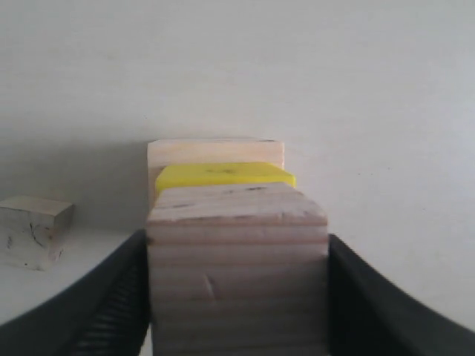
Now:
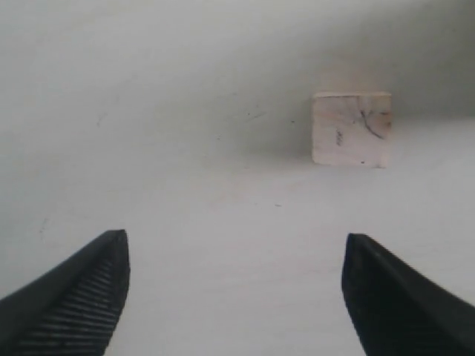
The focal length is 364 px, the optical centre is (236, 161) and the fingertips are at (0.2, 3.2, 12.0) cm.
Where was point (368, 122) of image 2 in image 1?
[34, 232]
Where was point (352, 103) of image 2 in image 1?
[23, 215]
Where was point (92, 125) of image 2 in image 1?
out of view
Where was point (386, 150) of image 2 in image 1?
[45, 257]
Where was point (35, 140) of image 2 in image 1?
out of view
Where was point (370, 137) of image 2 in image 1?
[34, 245]
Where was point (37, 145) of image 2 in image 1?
out of view
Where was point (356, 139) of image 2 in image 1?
[23, 245]
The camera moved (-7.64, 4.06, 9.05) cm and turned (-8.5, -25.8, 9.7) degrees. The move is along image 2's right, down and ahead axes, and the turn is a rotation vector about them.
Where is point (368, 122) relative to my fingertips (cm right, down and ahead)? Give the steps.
In image 1: (34, 232)
Lens distortion: small
Corrected for the turn = (34, 232) rotated by (8.5, 25.8, -9.7) degrees = (225, 187)
Parallax in x = 225 − 368 = -143 px
Pixels from centre = 225 − 236 = -11 px
Depth = (focal length × move right − pixels from centre × move ahead) ÷ parallax = (364 × (-7.64) − (-11) × 9.05) ÷ (-143) = (-2780.96 − (-99.55)) ÷ (-143) = -2681.41 ÷ (-143) = 18.8 cm
Right of the camera = (x − centre x) × depth ÷ focal length = (368 − 236) × 18.8 ÷ 364 = 6.8 cm
Down from the camera = (y − centre y) × depth ÷ focal length = (122 − 161) × 18.8 ÷ 364 = -2.0 cm
From the fingertips = (right, down, depth) − fingertips = (6.8, -2.0, 18.8) − (0.2, 3.2, 12.0) = (6.6, -5.2, 6.8) cm
Between the fingers? no
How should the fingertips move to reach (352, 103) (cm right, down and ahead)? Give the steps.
In image 1: (23, 215)
Lens distortion: small
Corrected for the turn = (23, 215) rotated by (8.5, 25.8, -9.7) degrees = (214, 174)
Parallax in x = 214 − 352 = -138 px
Pixels from centre = 214 − 236 = -22 px
Depth = (focal length × move right − pixels from centre × move ahead) ÷ parallax = (364 × (-7.64) − (-22) × 9.05) ÷ (-138) = (-2780.96 − (-199.1)) ÷ (-138) = -2581.86 ÷ (-138) = 18.7 cm
Right of the camera = (x − centre x) × depth ÷ focal length = (352 − 236) × 18.7 ÷ 364 = 6.0 cm
Down from the camera = (y − centre y) × depth ÷ focal length = (103 − 161) × 18.7 ÷ 364 = -3.0 cm
From the fingertips = (right, down, depth) − fingertips = (6.0, -3.0, 18.7) − (0.2, 3.2, 12.0) = (5.8, -6.2, 6.7) cm
Between the fingers? no
